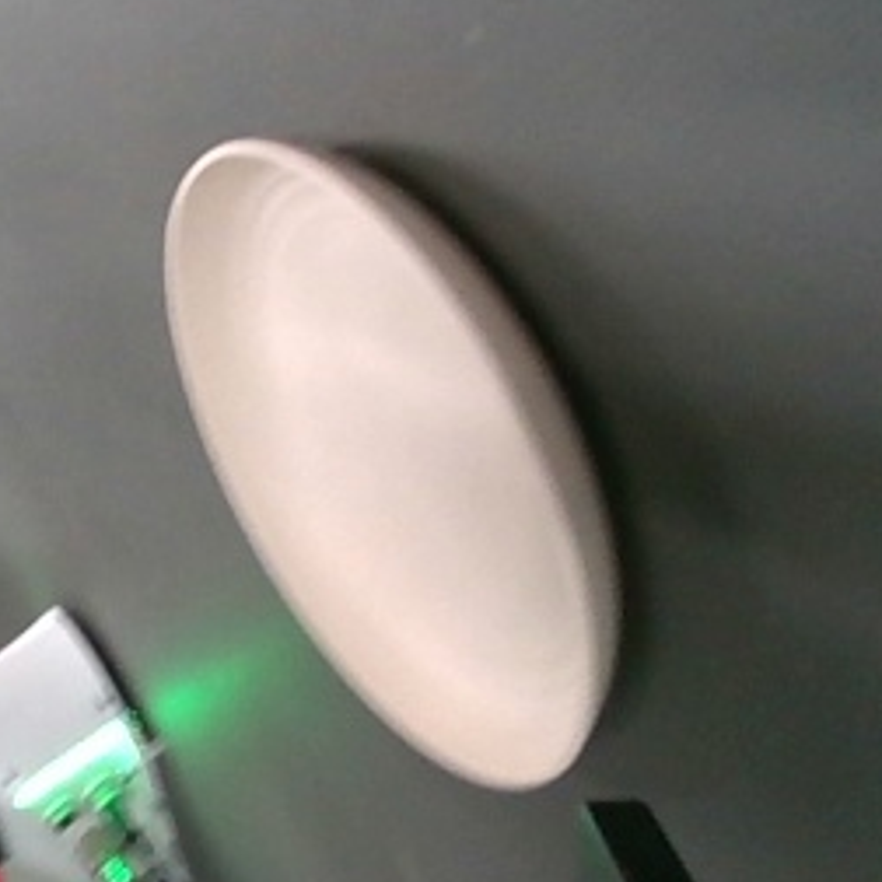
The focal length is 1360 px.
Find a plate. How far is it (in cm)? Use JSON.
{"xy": [386, 425], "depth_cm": 39.9}
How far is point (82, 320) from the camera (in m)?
0.63
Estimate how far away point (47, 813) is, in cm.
89.2
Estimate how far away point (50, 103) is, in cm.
54.7
